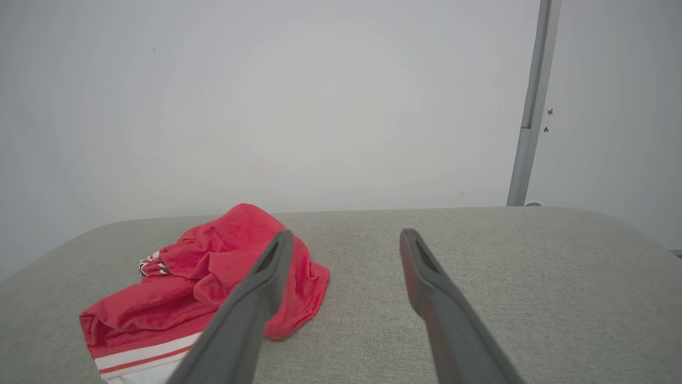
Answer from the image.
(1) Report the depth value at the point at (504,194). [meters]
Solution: Approximately 0.609 meters.
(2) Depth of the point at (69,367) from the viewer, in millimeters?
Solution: Approximately 254 millimeters.
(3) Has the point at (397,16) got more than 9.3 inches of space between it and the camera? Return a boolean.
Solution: True
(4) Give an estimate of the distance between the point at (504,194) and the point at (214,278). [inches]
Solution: Approximately 24.7 inches.
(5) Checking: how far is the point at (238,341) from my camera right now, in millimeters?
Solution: Approximately 65 millimeters.
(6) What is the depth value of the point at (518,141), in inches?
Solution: Approximately 23.8 inches.
